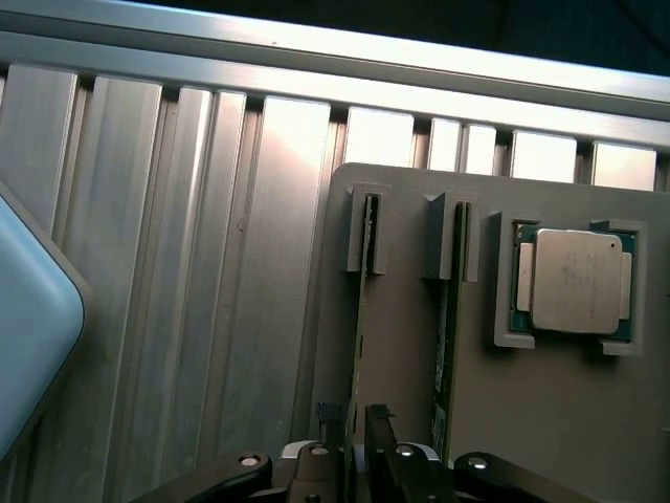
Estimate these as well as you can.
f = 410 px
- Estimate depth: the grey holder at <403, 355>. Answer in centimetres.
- around 18.0 cm
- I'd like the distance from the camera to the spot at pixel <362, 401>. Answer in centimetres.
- around 17.8 cm
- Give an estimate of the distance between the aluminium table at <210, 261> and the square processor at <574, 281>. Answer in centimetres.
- around 15.7 cm
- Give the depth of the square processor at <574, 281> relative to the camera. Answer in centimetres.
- around 17.0 cm
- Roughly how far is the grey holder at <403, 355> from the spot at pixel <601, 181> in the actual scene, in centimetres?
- around 12.6 cm
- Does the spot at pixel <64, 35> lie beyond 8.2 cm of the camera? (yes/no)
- yes
